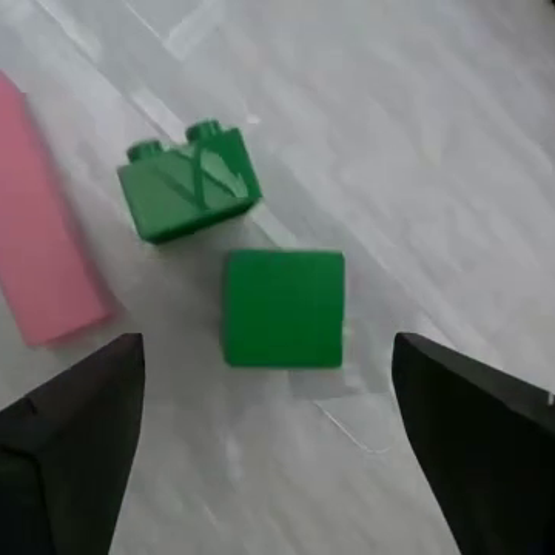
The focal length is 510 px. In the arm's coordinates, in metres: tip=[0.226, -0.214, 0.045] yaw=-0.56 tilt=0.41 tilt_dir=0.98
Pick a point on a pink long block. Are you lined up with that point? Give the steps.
Pink long block: pixel (16, 204)
Going straight down, the gripper lands at: (259, 358)
Error right in the image ≈ -0.066 m
Error up in the image ≈ 0.041 m
Image right, in the arm's axes = (cos(yaw), sin(yaw)) = (cos(-0.56), sin(-0.56)) = (0.847, -0.531)
Image up, in the arm's axes = (-sin(yaw), cos(yaw)) = (0.531, 0.847)
Move = error right × image right + error up × image up = -0.066 × (0.847, -0.531) + 0.041 × (0.531, 0.847) = (-0.034, 0.070) m
Target = tip + move = (0.226, -0.214) + (-0.034, 0.070) = (0.192, -0.144) m
Length of the move = √((-0.034)² + 0.070²) = 0.078 m
Lined up (within 0.02 m)? 0.078 ≥ 0.02, so no
